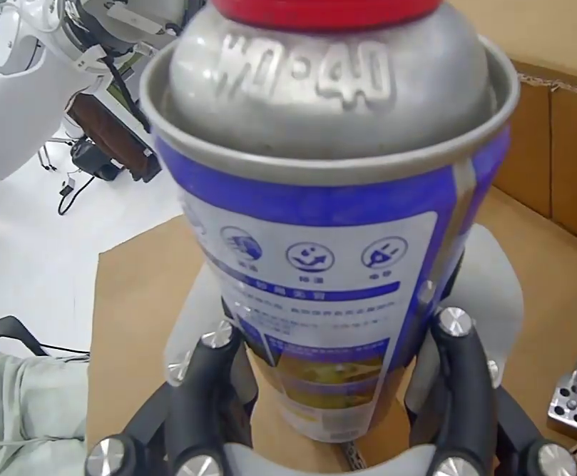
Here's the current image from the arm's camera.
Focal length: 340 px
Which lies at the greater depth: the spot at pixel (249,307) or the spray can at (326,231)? That would be the spot at pixel (249,307).
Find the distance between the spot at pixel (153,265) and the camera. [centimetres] The spot at pixel (153,265) sits about 29.4 centimetres away.
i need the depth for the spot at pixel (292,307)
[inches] It's roughly 2.7 inches from the lens.
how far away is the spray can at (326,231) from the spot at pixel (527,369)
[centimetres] Around 22.2 centimetres.
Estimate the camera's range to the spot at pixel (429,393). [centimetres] Maybe 8.2 centimetres.
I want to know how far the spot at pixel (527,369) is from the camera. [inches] The depth is 7.6 inches.
